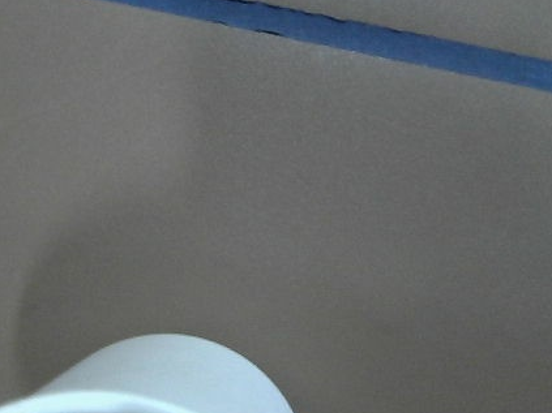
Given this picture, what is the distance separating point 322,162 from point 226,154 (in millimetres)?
32

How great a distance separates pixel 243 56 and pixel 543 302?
0.418 feet

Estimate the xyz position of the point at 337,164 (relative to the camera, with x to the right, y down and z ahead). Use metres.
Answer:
(0.020, -0.014, 0.198)

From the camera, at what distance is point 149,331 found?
19.7 centimetres

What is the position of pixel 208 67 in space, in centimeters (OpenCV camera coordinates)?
(-2.2, -4.6, 19.8)

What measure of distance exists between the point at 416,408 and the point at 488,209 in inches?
2.72

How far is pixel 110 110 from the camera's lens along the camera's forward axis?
0.649 feet

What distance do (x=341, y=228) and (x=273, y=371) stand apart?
52 millimetres

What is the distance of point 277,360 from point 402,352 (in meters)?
0.041

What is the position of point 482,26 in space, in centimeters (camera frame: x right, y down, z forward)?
(6.8, -5.9, 19.9)

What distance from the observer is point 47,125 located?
7.78 inches

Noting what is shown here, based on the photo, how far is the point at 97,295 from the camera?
19.7cm

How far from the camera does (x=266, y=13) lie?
199 mm

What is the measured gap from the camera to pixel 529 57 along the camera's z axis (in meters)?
0.199

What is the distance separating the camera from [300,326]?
197 mm

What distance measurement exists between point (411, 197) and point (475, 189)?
2.1cm

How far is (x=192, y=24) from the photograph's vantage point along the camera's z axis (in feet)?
0.652

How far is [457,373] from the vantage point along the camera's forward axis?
0.198 m
